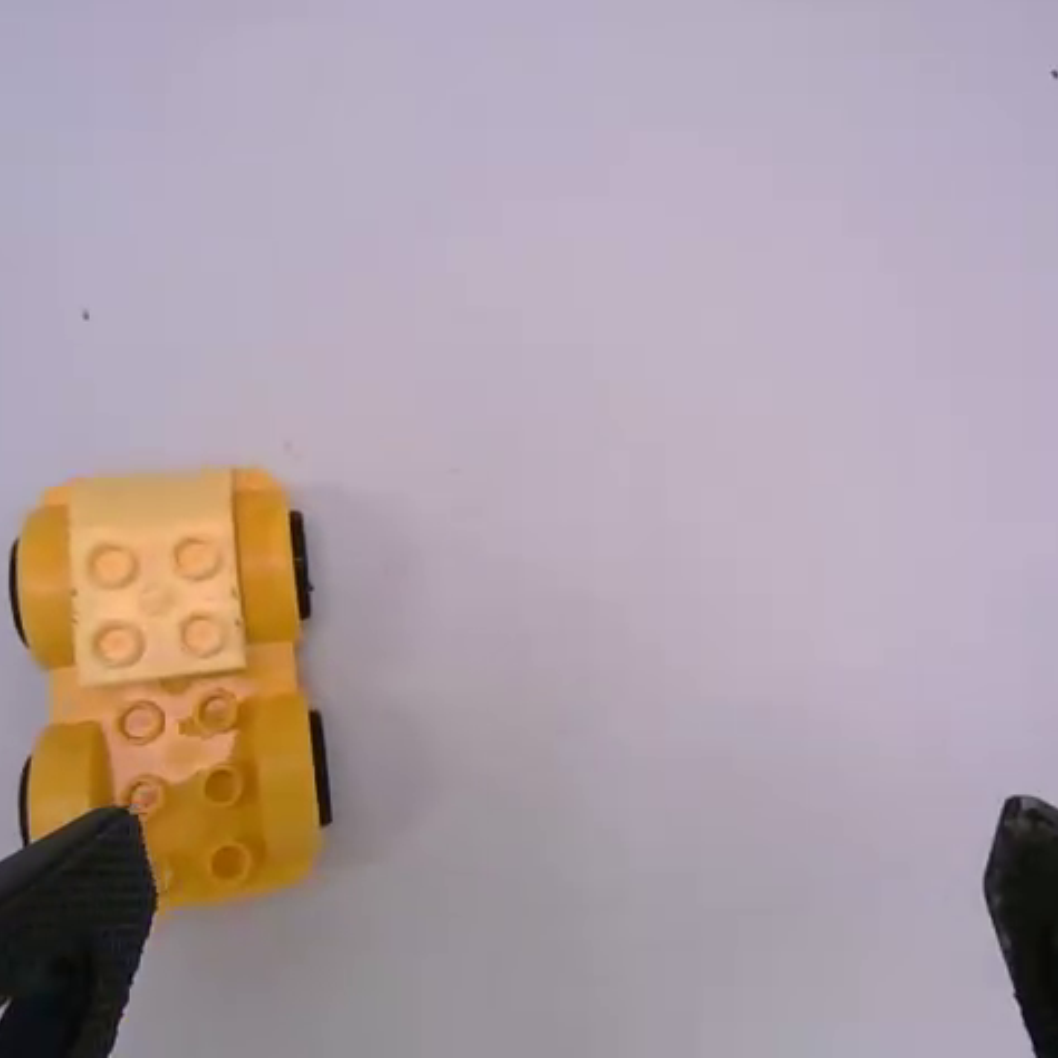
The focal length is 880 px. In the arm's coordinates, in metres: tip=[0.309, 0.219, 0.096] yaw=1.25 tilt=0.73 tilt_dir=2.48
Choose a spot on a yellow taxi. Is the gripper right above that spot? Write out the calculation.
Yellow taxi: at (157, 570)
Going straight down, the gripper lands at: (422, 788)
Gap right in the picture: about -0.060 m
Gap up in the picture: about 0.047 m
Picture right, in the arm's axes = (cos(yaw), sin(yaw)) = (cos(1.25), sin(1.25)) = (0.315, 0.949)
Picture up, in the arm's axes = (-sin(yaw), cos(yaw)) = (-0.949, 0.315)
Move = gap right * picture right + gap up * picture up = -0.060 * (0.315, 0.949) + 0.047 * (-0.949, 0.315) = (-0.064, -0.042) m
Target = tip + move = (0.309, 0.219) + (-0.064, -0.042) = (0.245, 0.177) m
Length of the move = sqrt((-0.064)^2 + (-0.042)^2) = 0.077 m
Lined up (within 0.02 m)? 0.077 >= 0.02, so no
